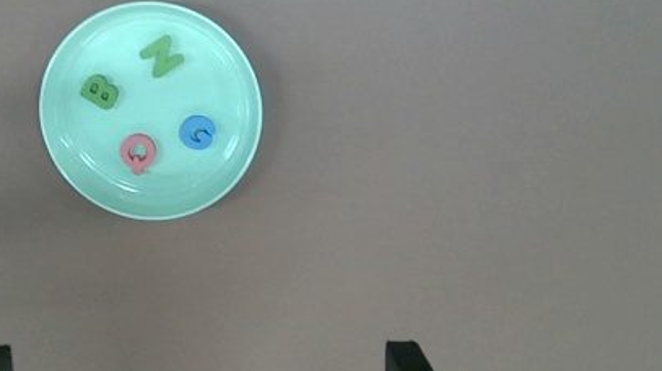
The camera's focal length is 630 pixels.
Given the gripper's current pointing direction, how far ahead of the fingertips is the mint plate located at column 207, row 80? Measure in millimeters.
Estimated 419 millimeters.

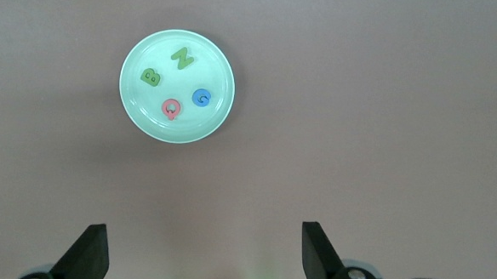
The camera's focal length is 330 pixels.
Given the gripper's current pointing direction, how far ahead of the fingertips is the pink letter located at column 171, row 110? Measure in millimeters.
Estimated 433 millimeters.

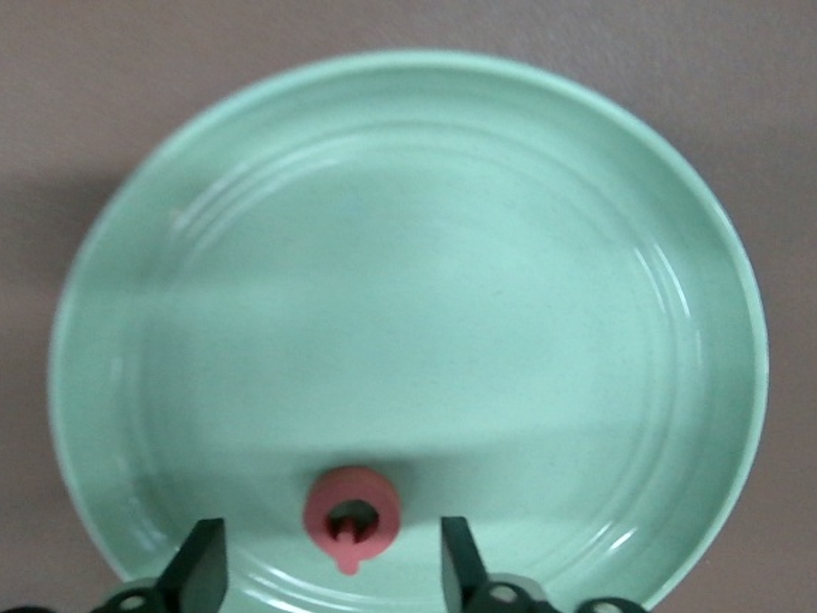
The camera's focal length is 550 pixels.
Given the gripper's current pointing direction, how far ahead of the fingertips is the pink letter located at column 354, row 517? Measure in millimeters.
Estimated 18 millimeters.

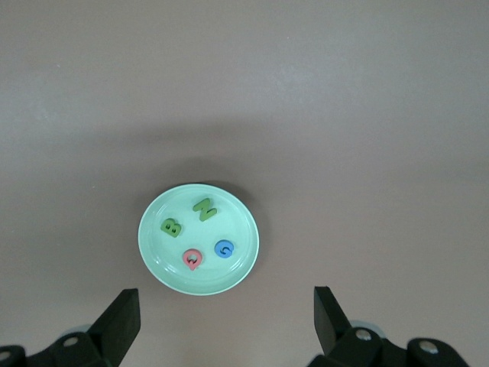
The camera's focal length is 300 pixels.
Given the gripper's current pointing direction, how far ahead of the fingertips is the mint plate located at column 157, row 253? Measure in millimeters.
Estimated 331 millimeters.

